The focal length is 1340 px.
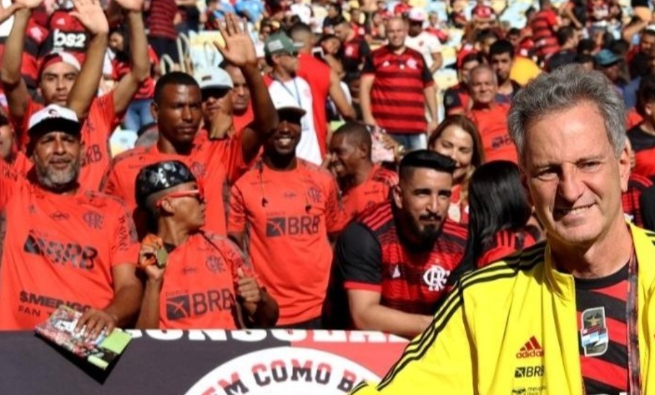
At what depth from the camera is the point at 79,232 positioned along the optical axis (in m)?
5.82

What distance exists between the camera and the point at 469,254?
20.0 feet

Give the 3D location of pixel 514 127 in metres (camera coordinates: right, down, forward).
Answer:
(0.41, -0.15, 2.99)

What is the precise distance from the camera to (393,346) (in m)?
5.63

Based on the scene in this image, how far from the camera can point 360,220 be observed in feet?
20.6

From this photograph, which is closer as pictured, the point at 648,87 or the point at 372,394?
the point at 372,394

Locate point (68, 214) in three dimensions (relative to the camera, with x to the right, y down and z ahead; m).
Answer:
(-1.14, 0.08, 5.88)

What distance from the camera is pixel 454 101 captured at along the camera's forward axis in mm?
11852

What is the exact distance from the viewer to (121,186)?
23.0ft

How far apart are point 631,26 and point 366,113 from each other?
7418 mm

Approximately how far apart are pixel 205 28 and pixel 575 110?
19881 mm

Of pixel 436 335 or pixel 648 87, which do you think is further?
pixel 648 87

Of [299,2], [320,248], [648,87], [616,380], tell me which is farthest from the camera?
[299,2]

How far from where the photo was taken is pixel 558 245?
115 inches

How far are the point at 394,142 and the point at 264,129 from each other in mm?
3566

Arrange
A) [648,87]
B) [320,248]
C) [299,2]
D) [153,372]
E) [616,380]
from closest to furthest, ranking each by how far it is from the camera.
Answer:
[616,380], [153,372], [320,248], [648,87], [299,2]

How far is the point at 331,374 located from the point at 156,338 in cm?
73

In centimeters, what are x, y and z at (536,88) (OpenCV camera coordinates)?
(45, -24, 293)

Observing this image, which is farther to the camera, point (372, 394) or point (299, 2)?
point (299, 2)

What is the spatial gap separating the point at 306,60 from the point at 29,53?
2663 mm

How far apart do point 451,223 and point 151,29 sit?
429 inches

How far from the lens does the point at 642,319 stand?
2.83 metres

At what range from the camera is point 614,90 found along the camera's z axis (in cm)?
298
